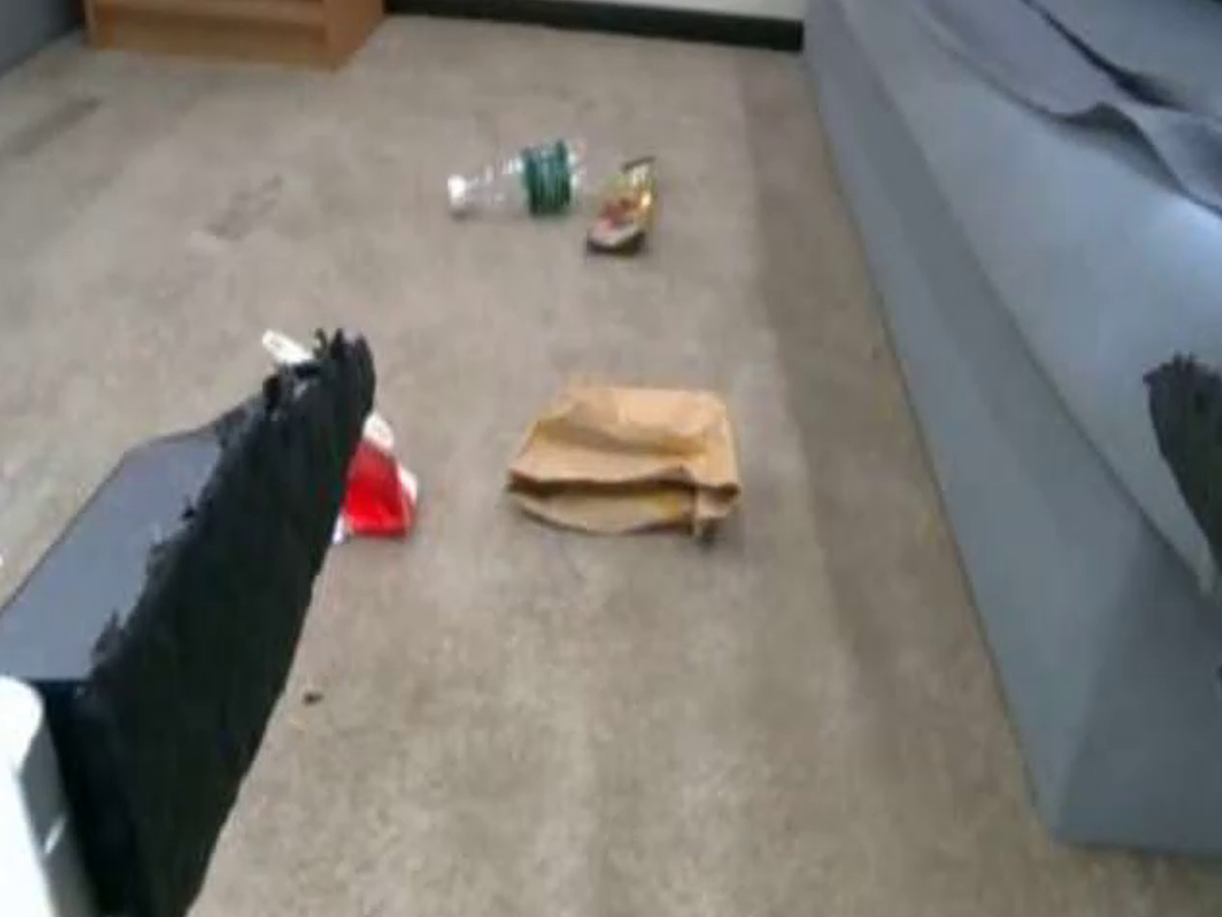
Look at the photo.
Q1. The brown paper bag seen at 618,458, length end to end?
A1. 17.8 cm

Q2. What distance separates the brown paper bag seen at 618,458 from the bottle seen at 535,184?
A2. 49.8 cm

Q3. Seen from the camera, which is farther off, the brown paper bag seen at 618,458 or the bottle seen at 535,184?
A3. the bottle

